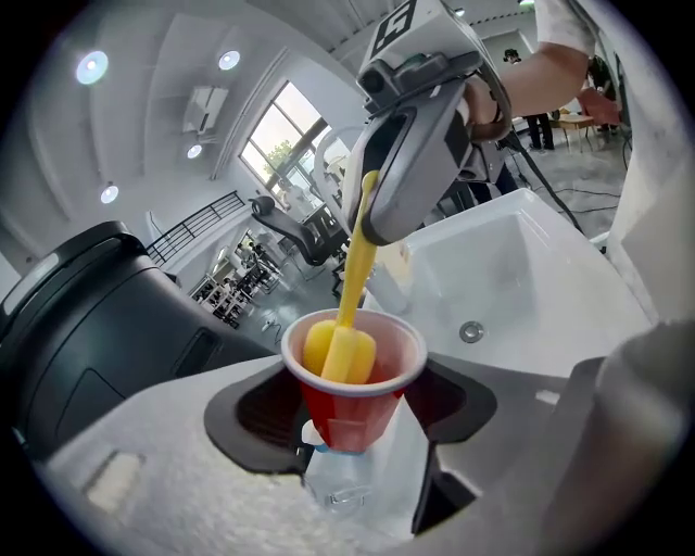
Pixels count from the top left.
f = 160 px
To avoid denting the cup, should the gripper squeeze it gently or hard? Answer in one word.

Gently

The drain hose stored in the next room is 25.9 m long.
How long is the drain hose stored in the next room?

The drain hose is 25.9 m long.

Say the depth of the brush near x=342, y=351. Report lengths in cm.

~7.1 centimeters.

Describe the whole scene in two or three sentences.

A gripper holds a red cup with a pale rim, while a second gripper holds a yellow tool with a rounded end inside it. A white sink is beside them and a large black container stands on the left. Behind them is a bright indoor space with a large window, office chairs and a few people.

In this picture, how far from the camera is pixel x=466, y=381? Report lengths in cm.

~5.6 centimeters.

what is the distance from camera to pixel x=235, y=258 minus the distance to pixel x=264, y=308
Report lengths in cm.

~191.1 centimeters.

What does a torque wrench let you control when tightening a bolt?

It lets you control how much turning force is applied to the bolt.

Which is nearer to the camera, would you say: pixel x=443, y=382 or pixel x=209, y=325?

Pixel x=443, y=382.

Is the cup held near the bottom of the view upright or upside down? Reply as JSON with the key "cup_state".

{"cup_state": "upright"}

